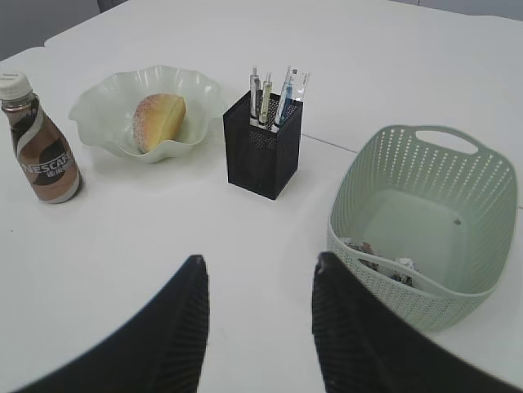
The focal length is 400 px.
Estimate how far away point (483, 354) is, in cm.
37.0
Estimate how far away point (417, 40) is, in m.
0.830
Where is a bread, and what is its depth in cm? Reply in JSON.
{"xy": [160, 112], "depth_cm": 55.7}
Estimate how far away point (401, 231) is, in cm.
47.4
